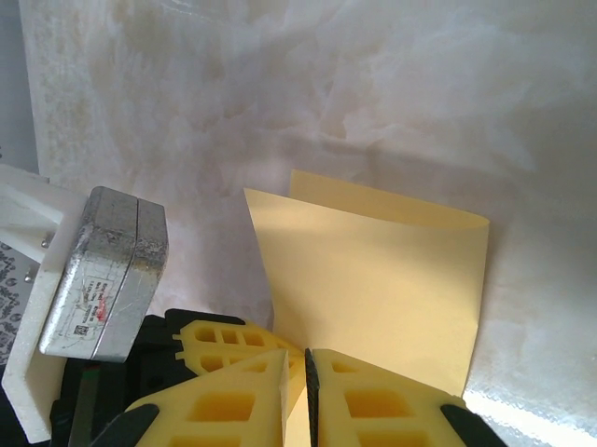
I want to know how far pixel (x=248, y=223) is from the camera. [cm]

20.3

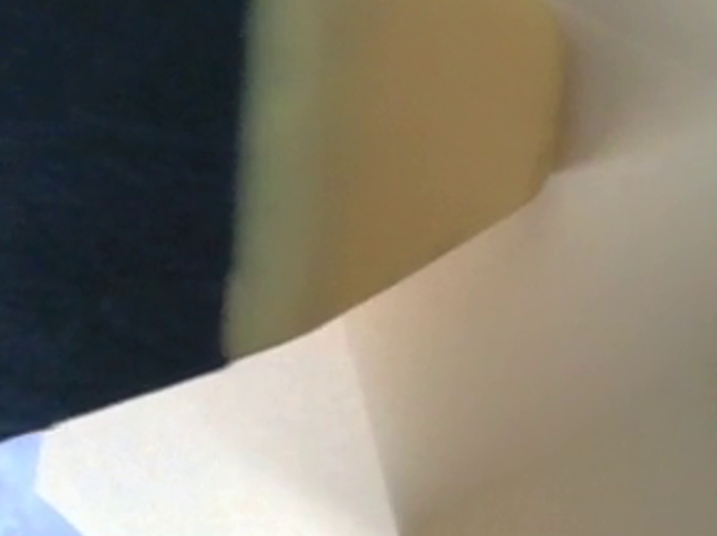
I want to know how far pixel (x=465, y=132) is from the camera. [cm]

7.5

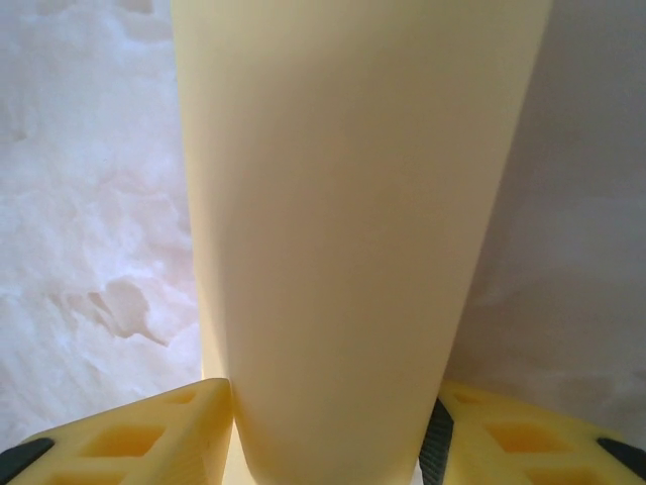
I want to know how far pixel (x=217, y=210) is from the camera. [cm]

8.3

